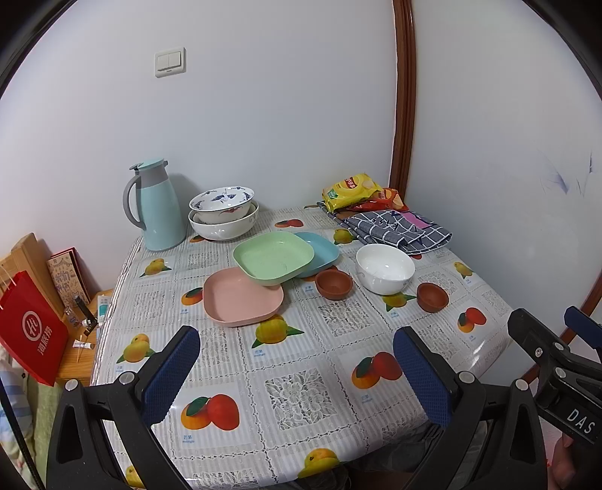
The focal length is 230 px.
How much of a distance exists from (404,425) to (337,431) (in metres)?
0.095

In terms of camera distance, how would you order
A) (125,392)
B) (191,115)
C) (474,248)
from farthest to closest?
(474,248) → (191,115) → (125,392)

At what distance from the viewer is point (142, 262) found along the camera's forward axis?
0.505 m

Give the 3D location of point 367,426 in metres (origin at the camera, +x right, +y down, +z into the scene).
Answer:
(0.091, 0.212, 0.235)

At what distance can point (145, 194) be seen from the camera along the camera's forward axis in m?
0.463

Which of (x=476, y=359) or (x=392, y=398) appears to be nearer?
(x=392, y=398)

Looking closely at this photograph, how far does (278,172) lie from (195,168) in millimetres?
263

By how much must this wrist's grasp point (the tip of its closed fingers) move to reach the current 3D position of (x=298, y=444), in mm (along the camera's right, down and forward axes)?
(2, 187, 87)

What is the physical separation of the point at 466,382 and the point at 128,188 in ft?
2.065

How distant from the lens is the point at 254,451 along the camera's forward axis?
0.681ft

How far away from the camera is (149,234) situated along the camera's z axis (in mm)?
521

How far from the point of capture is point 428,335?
350 mm

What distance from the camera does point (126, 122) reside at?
0.435 m

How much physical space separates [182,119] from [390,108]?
2.394 feet

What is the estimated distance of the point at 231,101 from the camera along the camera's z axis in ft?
1.739

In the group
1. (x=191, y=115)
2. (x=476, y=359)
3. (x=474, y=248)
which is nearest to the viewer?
(x=476, y=359)

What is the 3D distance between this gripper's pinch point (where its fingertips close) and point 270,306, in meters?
0.275

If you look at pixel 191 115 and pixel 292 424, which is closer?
pixel 292 424

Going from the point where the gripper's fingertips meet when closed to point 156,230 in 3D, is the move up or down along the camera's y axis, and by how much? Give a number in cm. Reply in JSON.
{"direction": "up", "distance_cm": 11.7}

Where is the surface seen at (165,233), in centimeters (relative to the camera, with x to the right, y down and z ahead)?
(-34.9, -7.7, 53.9)

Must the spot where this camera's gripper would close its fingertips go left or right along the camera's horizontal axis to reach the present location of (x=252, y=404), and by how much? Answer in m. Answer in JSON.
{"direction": "left", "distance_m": 0.060}

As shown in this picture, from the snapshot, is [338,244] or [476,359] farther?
[338,244]

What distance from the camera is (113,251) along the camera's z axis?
615mm

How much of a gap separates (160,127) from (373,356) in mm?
754

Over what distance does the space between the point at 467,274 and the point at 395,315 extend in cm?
26.8

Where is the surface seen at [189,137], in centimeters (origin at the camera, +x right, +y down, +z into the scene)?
(-31.2, -36.0, 54.5)

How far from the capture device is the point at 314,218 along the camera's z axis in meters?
0.699
